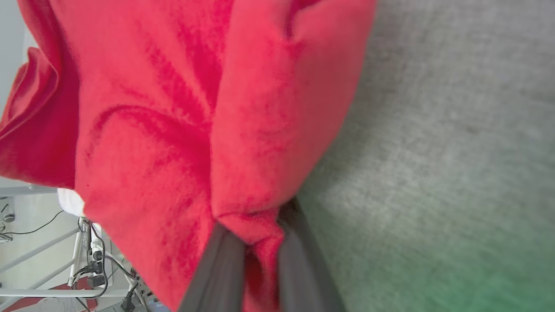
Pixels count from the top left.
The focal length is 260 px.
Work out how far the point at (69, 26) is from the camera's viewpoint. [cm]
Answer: roughly 13.9 centimeters
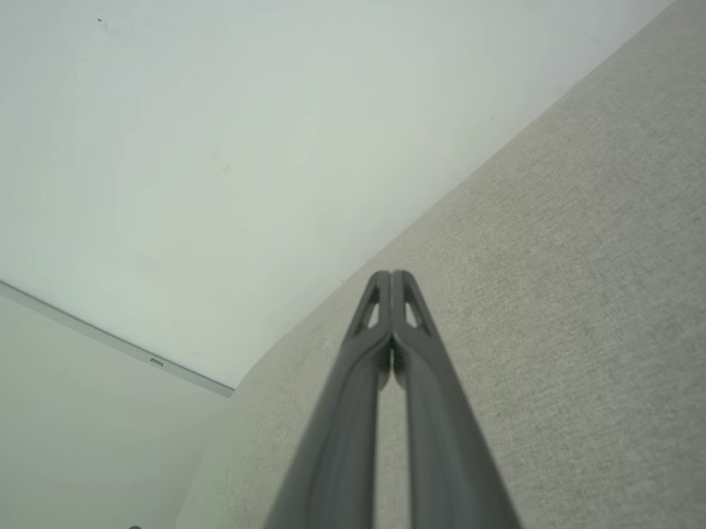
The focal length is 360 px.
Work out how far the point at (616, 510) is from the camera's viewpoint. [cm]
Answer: roughly 13.9 centimeters
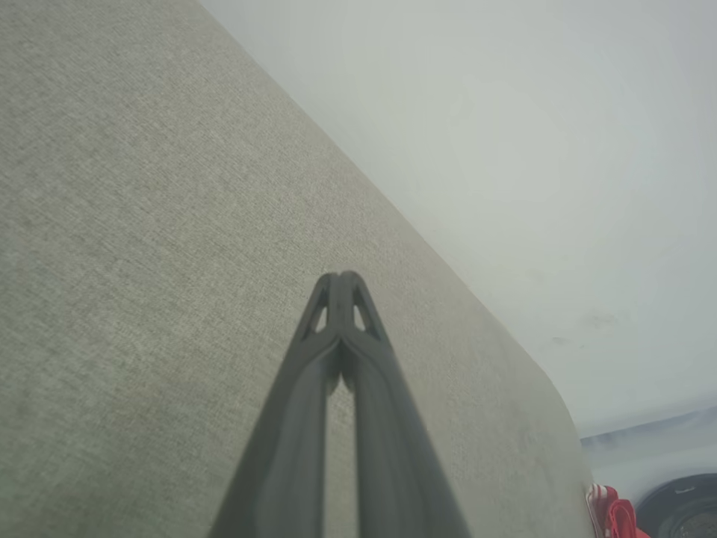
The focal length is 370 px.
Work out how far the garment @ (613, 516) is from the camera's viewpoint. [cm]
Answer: roughly 47.3 centimeters
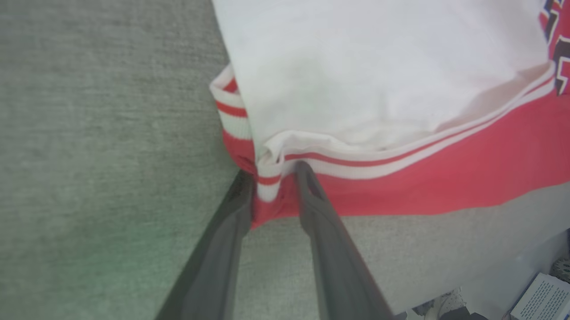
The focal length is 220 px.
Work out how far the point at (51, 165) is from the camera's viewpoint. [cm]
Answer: roughly 6.4 centimeters
